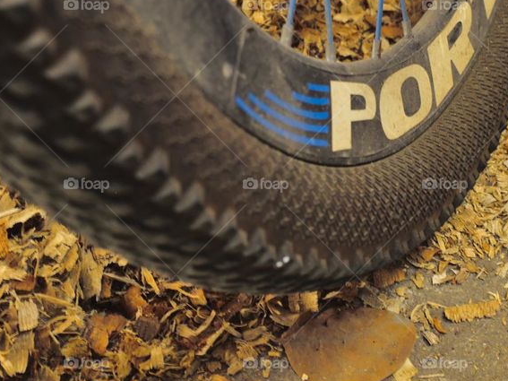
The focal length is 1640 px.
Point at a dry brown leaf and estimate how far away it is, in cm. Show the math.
Position in the image: (349, 347)
Edge pixels: (287, 353), (414, 339)
Apparent size = √((414 - 287)² + (353 - 339)²) = 128 px
True size ≈ 5.9 cm
Depth = focal length · true size / apparent size = 1640 · 5.9 / 128 = 75.6 cm
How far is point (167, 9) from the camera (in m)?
0.592
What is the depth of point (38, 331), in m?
0.736
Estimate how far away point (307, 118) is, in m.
0.678
